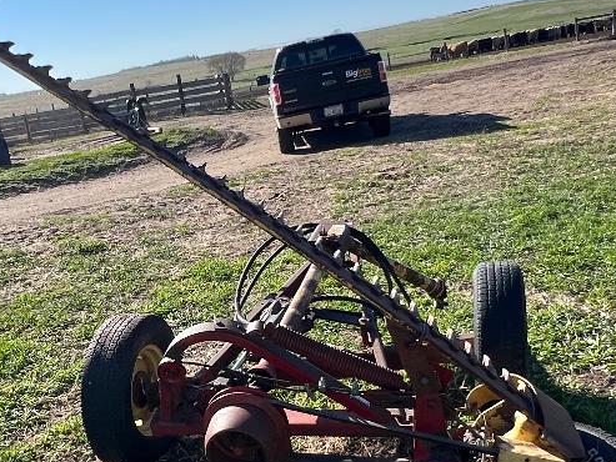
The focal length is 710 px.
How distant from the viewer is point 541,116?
1325cm

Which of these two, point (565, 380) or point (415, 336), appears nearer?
point (415, 336)

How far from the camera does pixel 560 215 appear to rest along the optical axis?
22.4ft

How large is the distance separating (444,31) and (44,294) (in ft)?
264

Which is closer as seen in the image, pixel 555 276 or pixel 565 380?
pixel 565 380

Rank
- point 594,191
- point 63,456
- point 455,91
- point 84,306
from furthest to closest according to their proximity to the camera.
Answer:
point 455,91, point 594,191, point 84,306, point 63,456

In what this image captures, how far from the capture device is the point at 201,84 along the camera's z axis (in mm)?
28176

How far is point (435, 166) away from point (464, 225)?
338 centimetres

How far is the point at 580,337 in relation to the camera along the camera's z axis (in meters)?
4.30

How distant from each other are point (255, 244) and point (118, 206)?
363 cm

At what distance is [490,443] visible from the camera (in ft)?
8.76

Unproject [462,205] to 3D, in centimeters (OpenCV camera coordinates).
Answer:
(155, -26, 771)

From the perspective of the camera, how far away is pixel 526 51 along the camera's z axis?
29.8 m

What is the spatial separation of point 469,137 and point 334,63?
111 inches

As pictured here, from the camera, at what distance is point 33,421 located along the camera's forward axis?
3.69 meters

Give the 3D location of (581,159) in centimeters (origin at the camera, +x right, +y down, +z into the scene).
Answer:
(319, -84, 916)

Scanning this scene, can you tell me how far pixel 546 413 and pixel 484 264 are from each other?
3.62ft

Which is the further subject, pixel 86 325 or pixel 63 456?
pixel 86 325

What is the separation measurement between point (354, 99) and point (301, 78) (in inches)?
40.1

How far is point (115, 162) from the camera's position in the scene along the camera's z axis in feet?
47.6

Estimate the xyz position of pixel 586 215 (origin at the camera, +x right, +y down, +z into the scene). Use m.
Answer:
(2.37, -0.13, 6.68)

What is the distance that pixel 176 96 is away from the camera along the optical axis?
28075 mm

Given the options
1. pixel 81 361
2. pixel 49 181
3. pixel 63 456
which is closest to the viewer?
pixel 63 456
